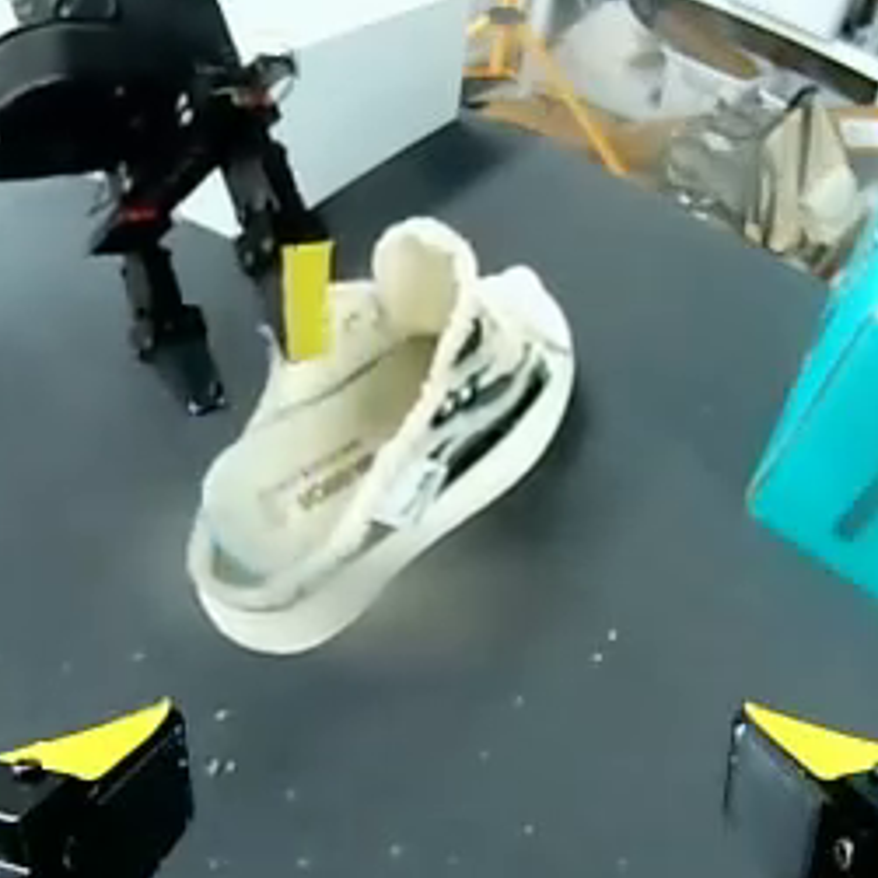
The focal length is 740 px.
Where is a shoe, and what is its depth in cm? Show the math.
Location: (309, 463)
Edge pixels: (277, 359), (456, 526)
Size in pixels = sqrt((456 - 277)^2 + (526 - 359)^2) = 245 px
True size: about 11.7 cm
Distance from the camera = focal length * true size / size in pixels = 740 * 11.7 / 245 = 35.3 cm
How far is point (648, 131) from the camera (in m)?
2.09
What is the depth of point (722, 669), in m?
0.34
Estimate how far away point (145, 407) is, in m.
0.40
